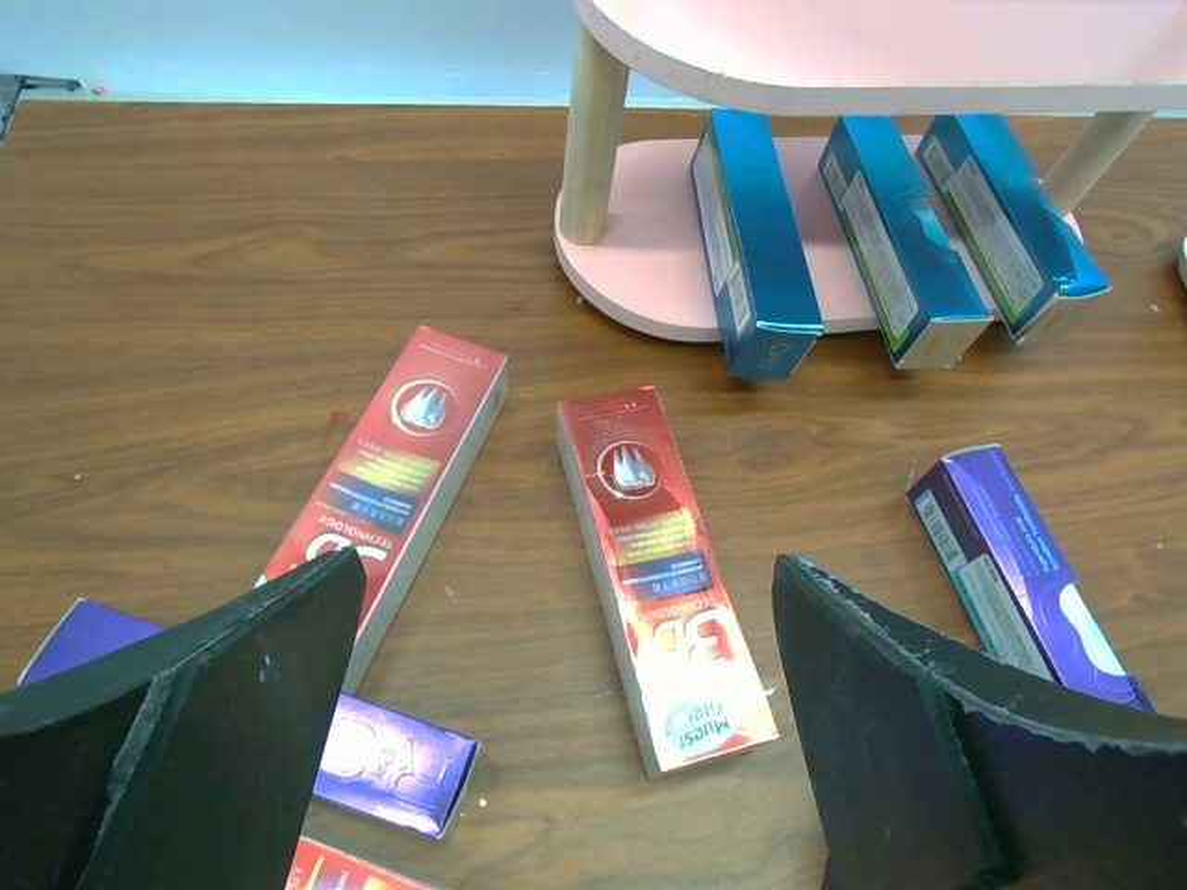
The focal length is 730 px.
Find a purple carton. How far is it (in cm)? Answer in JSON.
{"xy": [1011, 575], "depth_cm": 36.7}
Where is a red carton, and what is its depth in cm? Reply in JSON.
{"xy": [687, 666], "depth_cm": 33.3}
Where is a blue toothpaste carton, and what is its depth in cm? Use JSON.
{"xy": [924, 297], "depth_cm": 41.9}
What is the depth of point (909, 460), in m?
0.453
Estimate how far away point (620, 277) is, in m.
0.463
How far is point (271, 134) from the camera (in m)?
0.535
